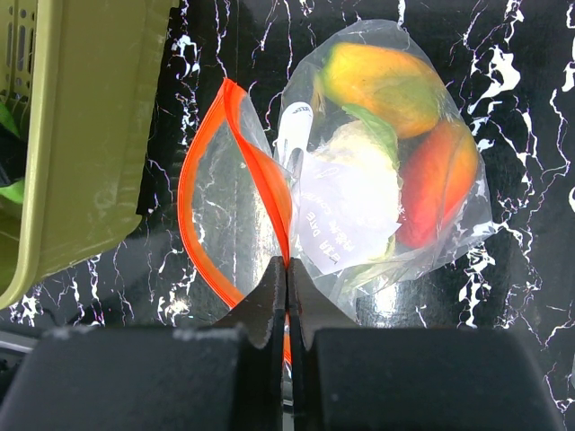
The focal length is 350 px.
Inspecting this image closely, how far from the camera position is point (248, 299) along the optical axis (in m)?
0.10

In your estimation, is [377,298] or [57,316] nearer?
[377,298]

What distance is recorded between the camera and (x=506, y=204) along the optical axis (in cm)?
32.2

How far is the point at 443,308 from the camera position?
1.166ft

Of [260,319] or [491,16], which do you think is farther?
[491,16]

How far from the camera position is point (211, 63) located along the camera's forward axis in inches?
14.72

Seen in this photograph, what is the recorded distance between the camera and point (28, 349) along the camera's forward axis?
532 mm

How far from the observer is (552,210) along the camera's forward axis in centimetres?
31.3

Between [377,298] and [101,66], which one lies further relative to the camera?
[377,298]

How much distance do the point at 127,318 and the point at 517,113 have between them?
507 millimetres

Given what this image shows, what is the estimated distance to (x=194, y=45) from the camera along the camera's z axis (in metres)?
0.38

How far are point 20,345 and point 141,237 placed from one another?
0.986ft

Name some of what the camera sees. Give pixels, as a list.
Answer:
- green leaf [375,129]
- zipper [190,180]
- white cauliflower [356,180]
- red tomato [439,180]

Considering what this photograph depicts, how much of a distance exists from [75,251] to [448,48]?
15.28 inches

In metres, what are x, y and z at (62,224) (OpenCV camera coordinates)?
(-0.194, 0.004, 0.296)

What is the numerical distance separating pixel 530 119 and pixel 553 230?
0.10 metres

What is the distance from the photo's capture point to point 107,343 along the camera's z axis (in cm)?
3.3

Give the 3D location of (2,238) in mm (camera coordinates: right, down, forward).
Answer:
(-341, 23, 410)
